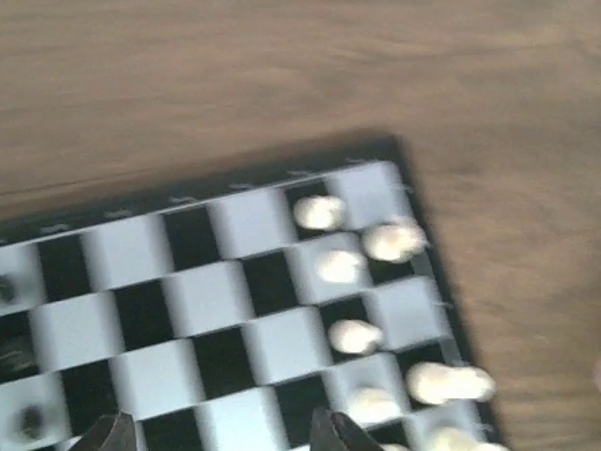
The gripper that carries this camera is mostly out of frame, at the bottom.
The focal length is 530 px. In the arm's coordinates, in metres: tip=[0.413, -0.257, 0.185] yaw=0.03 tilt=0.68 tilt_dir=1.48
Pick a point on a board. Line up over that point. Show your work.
Board: at (178, 307)
Where the gripper would land: (192, 405)
Error right in the image ≈ -0.007 m
Error up in the image ≈ 0.046 m
Image right, in the arm's axes = (cos(yaw), sin(yaw)) = (cos(0.03), sin(0.03)) = (1.000, 0.030)
Image up, in the arm's axes = (-sin(yaw), cos(yaw)) = (-0.030, 1.000)
Move = error right × image right + error up × image up = -0.007 × (1.000, 0.030) + 0.046 × (-0.030, 1.000) = (-0.008, 0.046) m
New position = tip + move = (0.413, -0.257) + (-0.008, 0.046) = (0.405, -0.211) m
Length of the move = √((-0.008)² + 0.046²) = 0.047 m
Already lined up (within 0.02 m)? 0.047 ≥ 0.02, so no
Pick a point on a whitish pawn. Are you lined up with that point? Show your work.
Whitish pawn: at (319, 212)
Where the gripper would land: (192, 405)
Error right in the image ≈ 0.063 m
Error up in the image ≈ 0.093 m
Image right, in the arm's axes = (cos(yaw), sin(yaw)) = (cos(0.03), sin(0.03)) = (1.000, 0.030)
Image up, in the arm's axes = (-sin(yaw), cos(yaw)) = (-0.030, 1.000)
Move = error right × image right + error up × image up = 0.063 × (1.000, 0.030) + 0.093 × (-0.030, 1.000) = (0.060, 0.095) m
New position = tip + move = (0.413, -0.257) + (0.060, 0.095) = (0.473, -0.162) m
Length of the move = √(0.060² + 0.095²) = 0.112 m
Lined up (within 0.02 m)? 0.112 ≥ 0.02, so no
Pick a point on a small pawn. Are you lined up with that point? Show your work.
Small pawn: at (434, 382)
Where the gripper would land: (192, 405)
Error right in the image ≈ 0.115 m
Error up in the image ≈ 0.009 m
Image right, in the arm's axes = (cos(yaw), sin(yaw)) = (cos(0.03), sin(0.03)) = (1.000, 0.030)
Image up, in the arm's axes = (-sin(yaw), cos(yaw)) = (-0.030, 1.000)
Move = error right × image right + error up × image up = 0.115 × (1.000, 0.030) + 0.009 × (-0.030, 1.000) = (0.115, 0.012) m
New position = tip + move = (0.413, -0.257) + (0.115, 0.012) = (0.528, -0.245) m
Length of the move = √(0.115² + 0.012²) = 0.116 m
Lined up (within 0.02 m)? 0.116 ≥ 0.02, so no
